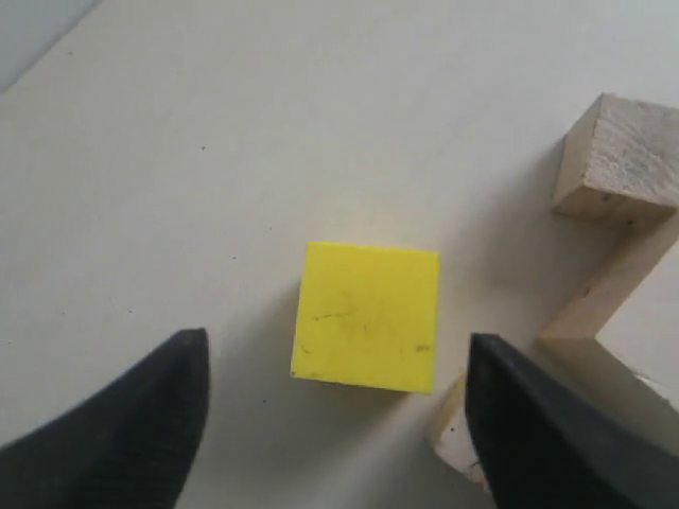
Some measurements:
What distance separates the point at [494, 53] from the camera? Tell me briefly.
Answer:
31.0 centimeters, roughly.
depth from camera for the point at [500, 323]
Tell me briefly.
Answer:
Roughly 27.6 centimeters.
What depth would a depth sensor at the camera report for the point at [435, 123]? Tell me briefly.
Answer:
Roughly 30.3 centimeters.
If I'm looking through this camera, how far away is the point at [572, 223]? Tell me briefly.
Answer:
Close to 28.4 centimeters.
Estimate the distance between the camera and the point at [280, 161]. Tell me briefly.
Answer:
Approximately 30.6 centimeters.
